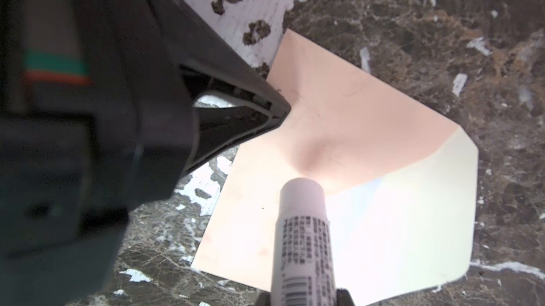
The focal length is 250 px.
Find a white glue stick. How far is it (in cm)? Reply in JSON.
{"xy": [303, 291], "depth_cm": 8.1}
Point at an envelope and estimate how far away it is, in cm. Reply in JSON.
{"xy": [391, 159], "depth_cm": 15.0}
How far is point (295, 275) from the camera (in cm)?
8.4
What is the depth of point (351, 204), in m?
0.16
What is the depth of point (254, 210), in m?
0.16
